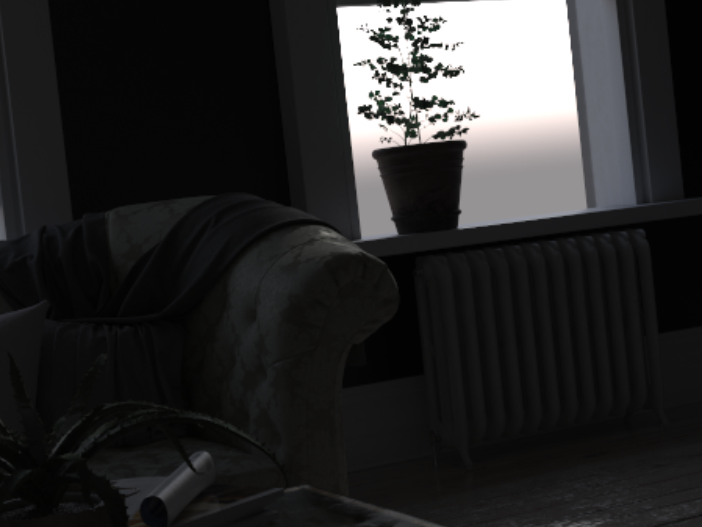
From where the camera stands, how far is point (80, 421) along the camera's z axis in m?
1.72

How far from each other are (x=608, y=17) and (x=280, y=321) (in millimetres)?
3067

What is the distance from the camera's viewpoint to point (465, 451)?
5.36 meters

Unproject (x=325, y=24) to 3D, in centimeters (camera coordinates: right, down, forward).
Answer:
(-10, -92, 536)

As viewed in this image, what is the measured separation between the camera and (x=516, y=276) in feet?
18.0

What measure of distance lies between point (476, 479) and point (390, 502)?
16.2 inches

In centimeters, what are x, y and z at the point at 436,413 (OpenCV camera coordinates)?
(33, 59, 551)

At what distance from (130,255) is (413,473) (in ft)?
5.59

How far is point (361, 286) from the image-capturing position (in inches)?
144

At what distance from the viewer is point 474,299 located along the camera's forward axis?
5.49m

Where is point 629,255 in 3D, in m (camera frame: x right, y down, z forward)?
(1.12, -0.03, 5.74)

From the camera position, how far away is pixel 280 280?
3688 millimetres

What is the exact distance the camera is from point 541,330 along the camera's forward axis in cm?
555

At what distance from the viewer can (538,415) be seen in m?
5.51

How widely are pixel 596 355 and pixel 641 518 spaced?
1383mm

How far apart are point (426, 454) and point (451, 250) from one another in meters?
0.84

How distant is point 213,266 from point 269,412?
0.52 m

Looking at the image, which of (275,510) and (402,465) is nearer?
(275,510)

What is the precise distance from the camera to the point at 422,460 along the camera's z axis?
5602 millimetres
